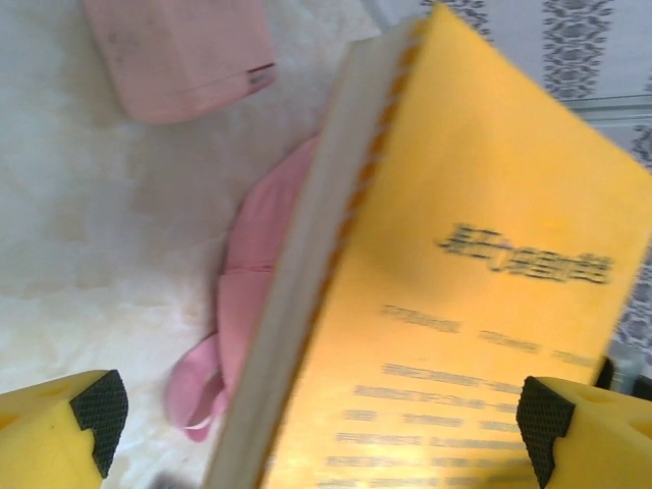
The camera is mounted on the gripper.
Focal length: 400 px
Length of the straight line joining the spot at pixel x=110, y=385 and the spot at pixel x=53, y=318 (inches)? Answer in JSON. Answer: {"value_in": 5.3}
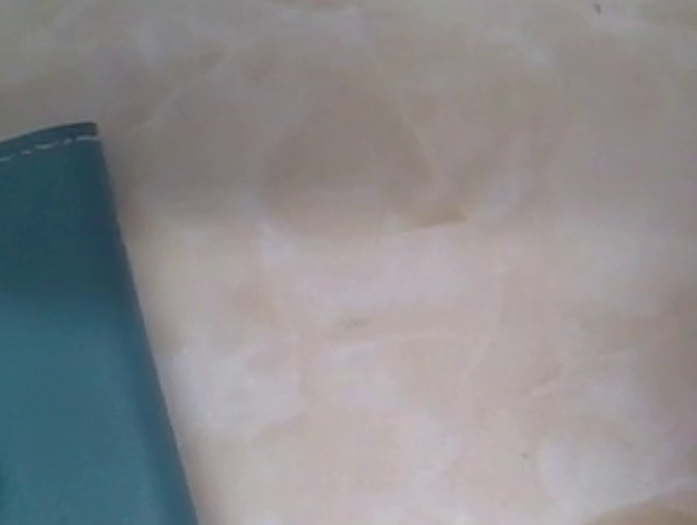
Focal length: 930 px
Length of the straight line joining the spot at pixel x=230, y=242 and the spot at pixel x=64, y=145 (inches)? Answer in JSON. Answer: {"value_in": 1.4}
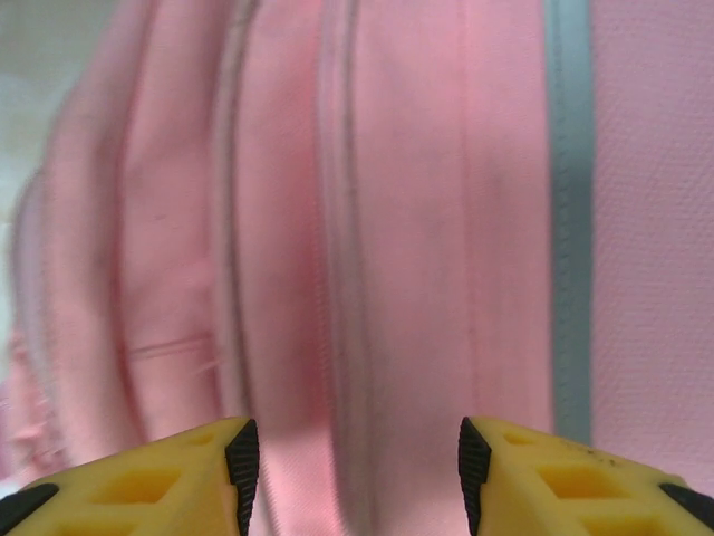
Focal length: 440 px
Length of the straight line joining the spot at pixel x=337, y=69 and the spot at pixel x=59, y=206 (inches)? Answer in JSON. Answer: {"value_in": 3.0}
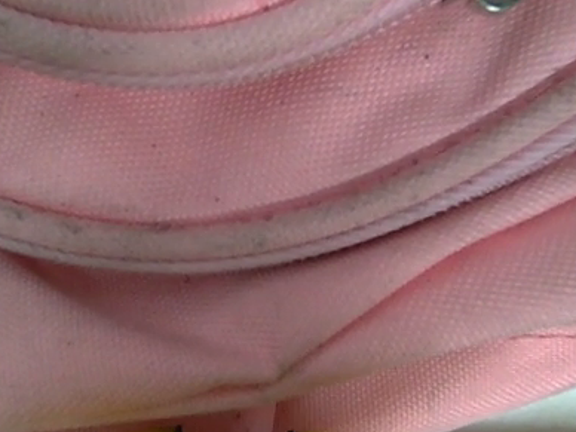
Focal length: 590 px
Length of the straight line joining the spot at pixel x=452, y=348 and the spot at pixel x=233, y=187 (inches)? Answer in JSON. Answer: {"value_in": 1.4}
